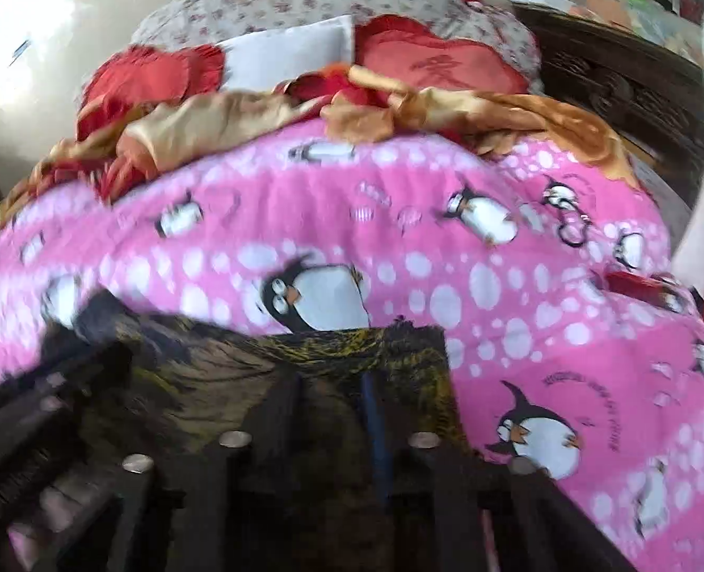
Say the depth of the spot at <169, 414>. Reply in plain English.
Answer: About 4.4 inches.
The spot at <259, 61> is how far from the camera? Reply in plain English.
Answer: 20.6 inches, roughly.
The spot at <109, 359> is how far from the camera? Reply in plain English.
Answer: 4.3 inches from the camera.
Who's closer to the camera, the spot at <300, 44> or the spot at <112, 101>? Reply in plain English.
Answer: The spot at <112, 101>, it seems.
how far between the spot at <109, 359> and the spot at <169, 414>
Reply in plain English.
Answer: Just about 1.4 inches.
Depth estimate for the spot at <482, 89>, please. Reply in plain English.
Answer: It's about 21.6 inches away.
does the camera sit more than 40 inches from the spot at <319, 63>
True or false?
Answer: false
